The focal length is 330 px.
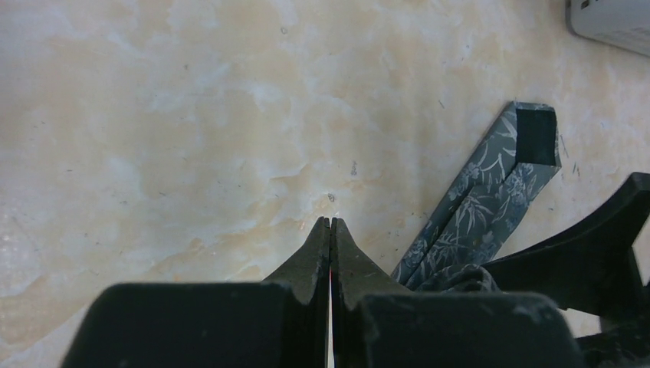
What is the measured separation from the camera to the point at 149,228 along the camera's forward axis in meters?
0.178

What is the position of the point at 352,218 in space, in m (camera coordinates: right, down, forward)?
(0.015, 0.024, 0.225)

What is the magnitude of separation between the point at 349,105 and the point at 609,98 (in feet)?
1.006

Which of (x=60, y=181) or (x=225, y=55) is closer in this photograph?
(x=60, y=181)

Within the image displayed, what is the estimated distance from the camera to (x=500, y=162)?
274 mm

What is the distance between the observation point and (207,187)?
18.9 centimetres

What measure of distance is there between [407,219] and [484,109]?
0.117 m

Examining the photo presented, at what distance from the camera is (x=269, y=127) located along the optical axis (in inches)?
7.98

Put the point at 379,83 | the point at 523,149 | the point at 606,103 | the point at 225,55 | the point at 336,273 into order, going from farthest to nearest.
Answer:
the point at 606,103
the point at 523,149
the point at 379,83
the point at 225,55
the point at 336,273

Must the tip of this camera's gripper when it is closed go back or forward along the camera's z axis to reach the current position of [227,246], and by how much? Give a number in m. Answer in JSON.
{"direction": "forward", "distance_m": 0.044}

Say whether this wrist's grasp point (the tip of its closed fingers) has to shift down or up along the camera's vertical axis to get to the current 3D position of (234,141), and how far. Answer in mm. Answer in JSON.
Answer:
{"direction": "up", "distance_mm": 44}

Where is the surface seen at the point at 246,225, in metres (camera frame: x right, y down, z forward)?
(-0.050, 0.025, 0.198)

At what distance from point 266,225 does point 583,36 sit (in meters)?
0.346

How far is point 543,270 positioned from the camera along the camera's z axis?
21.6 centimetres

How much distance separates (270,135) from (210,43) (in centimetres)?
6.2

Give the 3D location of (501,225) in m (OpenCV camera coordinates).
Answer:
(0.142, 0.034, 0.272)

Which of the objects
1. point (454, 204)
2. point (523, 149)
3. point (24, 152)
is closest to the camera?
point (24, 152)

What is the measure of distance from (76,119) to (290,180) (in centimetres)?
11.5

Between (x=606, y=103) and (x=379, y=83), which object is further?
(x=606, y=103)

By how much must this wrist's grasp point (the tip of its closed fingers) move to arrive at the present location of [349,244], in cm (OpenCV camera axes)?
(0.7, 0.2, -3.4)

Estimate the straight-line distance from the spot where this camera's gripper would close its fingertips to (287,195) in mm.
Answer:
65

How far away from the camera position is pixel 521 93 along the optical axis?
0.290 m

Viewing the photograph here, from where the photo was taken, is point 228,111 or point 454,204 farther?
point 454,204

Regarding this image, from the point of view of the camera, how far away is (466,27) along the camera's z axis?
10.43 inches

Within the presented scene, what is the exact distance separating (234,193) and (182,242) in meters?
0.039

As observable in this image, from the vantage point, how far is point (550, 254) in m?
0.209

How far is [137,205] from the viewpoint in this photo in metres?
0.175
